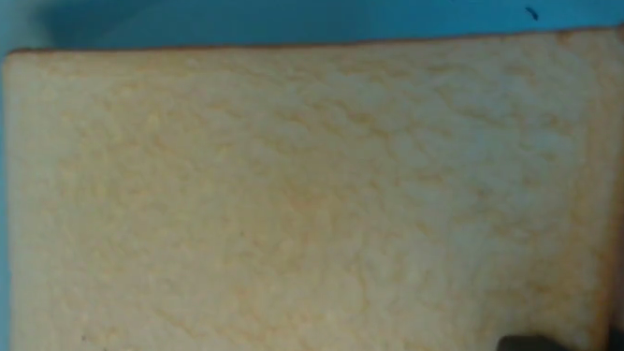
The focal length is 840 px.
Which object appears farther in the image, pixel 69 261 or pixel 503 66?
pixel 69 261

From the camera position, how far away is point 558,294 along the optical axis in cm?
12.3

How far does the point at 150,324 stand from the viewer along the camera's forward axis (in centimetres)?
14.7

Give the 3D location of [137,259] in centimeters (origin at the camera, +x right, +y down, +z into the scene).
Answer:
(-3.1, 1.5, 14.8)

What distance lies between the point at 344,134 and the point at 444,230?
0.073 ft

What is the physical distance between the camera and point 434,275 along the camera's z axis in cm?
13.1

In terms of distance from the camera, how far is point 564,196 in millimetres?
123

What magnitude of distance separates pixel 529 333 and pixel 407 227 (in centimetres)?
2.5

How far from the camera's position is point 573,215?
123 millimetres

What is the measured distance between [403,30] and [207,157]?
0.212 ft

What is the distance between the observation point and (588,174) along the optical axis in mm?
122

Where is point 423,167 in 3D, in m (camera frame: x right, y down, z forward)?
(0.017, -0.001, 0.132)

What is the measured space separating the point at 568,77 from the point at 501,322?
0.037 meters

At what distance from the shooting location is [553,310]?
12.3cm

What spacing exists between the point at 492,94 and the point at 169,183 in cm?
5.6

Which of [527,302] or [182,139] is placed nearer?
[527,302]

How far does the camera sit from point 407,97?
0.133 meters

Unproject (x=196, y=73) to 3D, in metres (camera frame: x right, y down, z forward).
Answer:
(-0.020, -0.018, 0.145)

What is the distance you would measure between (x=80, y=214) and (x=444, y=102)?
6.7 cm

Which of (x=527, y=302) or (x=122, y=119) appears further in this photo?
(x=122, y=119)

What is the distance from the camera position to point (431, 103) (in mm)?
132
